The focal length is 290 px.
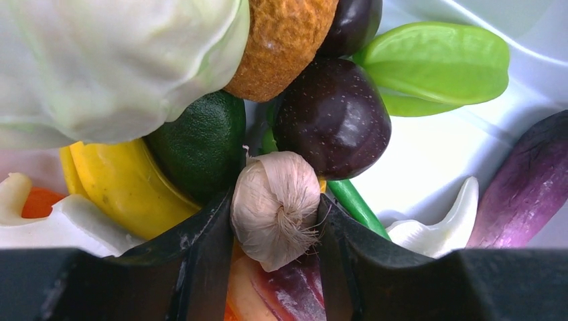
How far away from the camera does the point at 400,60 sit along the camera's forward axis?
15.9 cm

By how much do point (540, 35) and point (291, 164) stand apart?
165mm

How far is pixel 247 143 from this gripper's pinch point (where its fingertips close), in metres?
0.055

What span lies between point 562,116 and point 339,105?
7.49 inches

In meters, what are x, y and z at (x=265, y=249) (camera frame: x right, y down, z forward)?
(-0.006, 0.037, 0.124)

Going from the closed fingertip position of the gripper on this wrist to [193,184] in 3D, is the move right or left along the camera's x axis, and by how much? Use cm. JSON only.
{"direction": "left", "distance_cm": 4.4}

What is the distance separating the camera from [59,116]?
0.057 m

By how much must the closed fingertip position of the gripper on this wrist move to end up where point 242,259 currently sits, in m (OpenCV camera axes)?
(-0.015, 0.027, -0.013)

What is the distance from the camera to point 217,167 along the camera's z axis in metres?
0.153

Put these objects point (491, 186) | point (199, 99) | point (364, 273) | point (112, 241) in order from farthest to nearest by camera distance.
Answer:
point (491, 186) → point (199, 99) → point (112, 241) → point (364, 273)

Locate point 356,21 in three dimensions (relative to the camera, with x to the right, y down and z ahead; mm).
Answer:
(37, -69, 138)

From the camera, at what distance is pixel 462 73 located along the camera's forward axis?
161 millimetres

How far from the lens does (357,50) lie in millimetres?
159

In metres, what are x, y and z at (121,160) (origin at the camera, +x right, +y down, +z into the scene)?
(-0.069, -0.001, 0.126)

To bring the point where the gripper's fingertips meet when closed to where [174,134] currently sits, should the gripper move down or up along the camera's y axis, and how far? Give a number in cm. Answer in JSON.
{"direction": "up", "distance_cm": 3.3}

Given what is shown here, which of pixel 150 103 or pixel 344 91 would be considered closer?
pixel 150 103

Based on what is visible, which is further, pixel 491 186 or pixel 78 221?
pixel 491 186

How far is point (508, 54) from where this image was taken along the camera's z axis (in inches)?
6.77

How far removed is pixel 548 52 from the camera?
0.563ft

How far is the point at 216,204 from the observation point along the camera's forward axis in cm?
12.4

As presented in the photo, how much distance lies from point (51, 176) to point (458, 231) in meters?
0.268

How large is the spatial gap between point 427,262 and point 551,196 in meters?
0.224

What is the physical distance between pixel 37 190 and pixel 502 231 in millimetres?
292

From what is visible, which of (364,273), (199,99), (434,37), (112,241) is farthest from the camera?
(434,37)

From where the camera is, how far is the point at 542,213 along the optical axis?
0.639ft

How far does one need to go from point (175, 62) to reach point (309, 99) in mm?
76

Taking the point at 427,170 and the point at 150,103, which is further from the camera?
the point at 427,170
